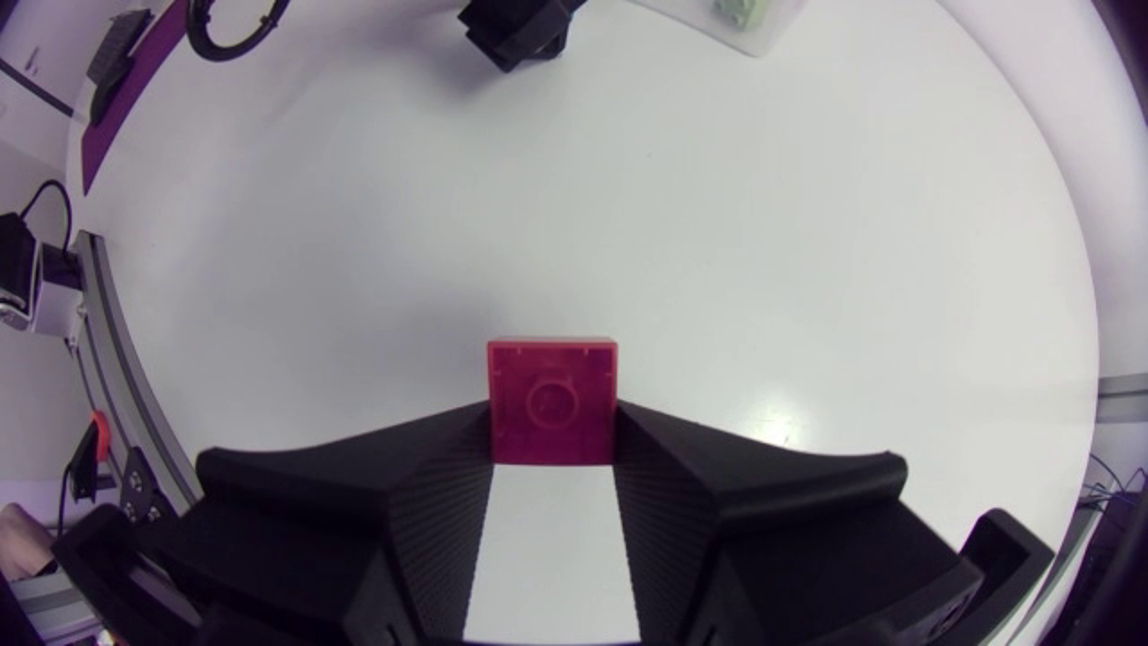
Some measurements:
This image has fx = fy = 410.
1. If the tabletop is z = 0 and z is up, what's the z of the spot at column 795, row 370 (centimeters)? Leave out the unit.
0.0
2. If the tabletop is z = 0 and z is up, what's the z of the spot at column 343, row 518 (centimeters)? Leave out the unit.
14.9
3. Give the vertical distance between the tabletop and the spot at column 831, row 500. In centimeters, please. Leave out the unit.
14.7
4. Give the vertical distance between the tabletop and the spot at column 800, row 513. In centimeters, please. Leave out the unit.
14.6
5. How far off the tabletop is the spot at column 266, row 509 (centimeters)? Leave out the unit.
14.9
